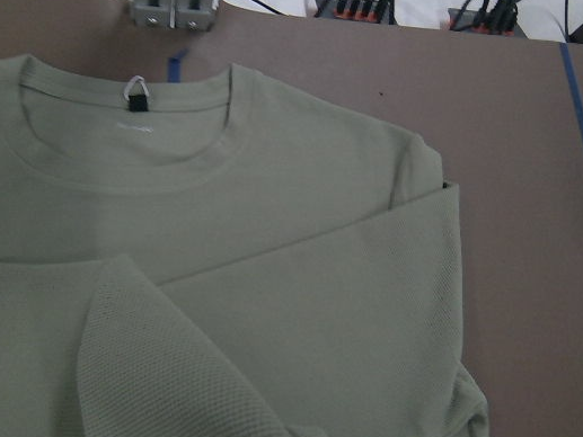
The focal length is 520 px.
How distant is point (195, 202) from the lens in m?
0.402

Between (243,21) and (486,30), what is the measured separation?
1.073 feet

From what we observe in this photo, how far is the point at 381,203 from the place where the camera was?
1.457ft

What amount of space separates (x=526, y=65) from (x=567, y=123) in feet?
0.234

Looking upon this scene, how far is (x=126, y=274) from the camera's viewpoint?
360 millimetres

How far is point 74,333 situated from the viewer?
34.5 centimetres

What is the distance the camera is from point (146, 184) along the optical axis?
1.304 ft

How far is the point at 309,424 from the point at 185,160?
0.218 meters

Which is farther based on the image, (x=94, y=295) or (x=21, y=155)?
(x=21, y=155)

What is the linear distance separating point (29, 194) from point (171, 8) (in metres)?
0.186

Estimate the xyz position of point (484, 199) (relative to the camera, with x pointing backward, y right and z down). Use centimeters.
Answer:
(-47.0, 17.1, -1.6)

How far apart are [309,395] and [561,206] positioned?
297 millimetres

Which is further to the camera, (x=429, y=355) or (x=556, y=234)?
(x=556, y=234)

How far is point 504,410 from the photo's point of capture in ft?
1.327

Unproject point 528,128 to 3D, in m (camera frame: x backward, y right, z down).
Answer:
(-0.512, 0.227, -0.086)

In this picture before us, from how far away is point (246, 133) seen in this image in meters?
0.434

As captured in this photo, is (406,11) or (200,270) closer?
(200,270)

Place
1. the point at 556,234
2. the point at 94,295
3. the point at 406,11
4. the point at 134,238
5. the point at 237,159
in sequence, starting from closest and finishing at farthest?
the point at 94,295 → the point at 134,238 → the point at 237,159 → the point at 556,234 → the point at 406,11

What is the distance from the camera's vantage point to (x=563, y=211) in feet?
1.598

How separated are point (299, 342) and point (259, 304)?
4.0 centimetres

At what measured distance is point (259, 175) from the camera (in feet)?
1.390

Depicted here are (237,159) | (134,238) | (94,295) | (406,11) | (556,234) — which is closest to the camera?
(94,295)

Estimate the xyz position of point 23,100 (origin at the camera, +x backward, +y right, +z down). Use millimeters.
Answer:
(-397, -203, -89)
